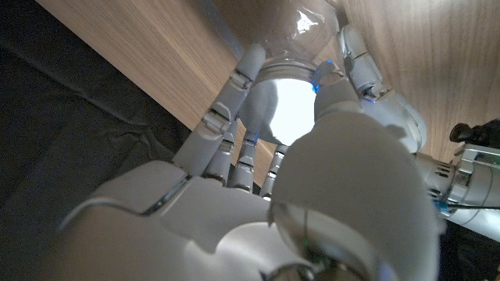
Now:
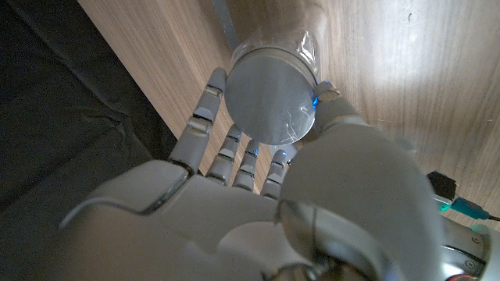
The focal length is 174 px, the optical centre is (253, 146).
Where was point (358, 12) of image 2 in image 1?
out of view
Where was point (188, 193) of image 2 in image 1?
on the gripper
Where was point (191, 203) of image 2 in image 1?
on the gripper
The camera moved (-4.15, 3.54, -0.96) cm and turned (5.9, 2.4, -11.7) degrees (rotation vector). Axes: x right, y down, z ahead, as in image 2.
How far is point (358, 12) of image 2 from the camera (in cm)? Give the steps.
Same point in image 1: out of view, so can't triangulate
Estimated depth: about 20.1 cm
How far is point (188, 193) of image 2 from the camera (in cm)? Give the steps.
Same point in image 1: it moves with the camera, so can't triangulate
Estimated depth: about 6.3 cm
